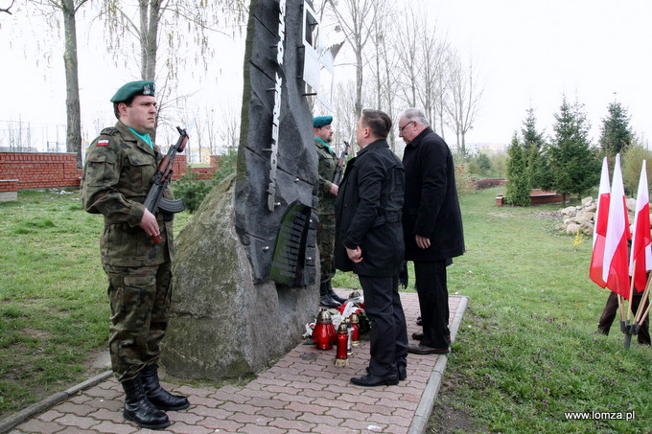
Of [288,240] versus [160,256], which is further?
[288,240]

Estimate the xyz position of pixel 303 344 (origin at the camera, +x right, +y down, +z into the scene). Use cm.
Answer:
(-22, 123, 505)

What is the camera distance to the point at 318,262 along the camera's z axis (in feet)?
18.3

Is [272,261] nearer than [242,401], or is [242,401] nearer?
[242,401]

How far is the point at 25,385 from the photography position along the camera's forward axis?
3955mm

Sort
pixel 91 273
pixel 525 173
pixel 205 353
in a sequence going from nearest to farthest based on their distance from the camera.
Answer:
pixel 205 353
pixel 91 273
pixel 525 173

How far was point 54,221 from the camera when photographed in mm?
11094

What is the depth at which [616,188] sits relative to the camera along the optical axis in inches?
223

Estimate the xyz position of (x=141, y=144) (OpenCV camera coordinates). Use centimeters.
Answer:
(-121, -48, 344)

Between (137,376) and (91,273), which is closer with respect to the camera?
(137,376)

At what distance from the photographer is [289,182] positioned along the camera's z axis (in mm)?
4926

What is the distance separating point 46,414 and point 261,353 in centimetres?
158

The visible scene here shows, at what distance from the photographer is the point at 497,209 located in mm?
24875

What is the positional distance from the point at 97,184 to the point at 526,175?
2483 centimetres

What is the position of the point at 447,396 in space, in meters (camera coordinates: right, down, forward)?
(0.98, 1.45, 4.25)

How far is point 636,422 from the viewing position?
397cm

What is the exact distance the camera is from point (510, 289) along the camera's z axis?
336 inches

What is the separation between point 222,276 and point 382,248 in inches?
50.2

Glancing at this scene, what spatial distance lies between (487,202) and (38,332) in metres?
25.6

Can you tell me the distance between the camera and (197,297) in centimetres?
415

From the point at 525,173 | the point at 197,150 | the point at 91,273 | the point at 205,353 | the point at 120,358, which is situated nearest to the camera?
the point at 120,358

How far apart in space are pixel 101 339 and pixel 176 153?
8.20ft

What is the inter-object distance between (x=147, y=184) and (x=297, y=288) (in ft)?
7.08
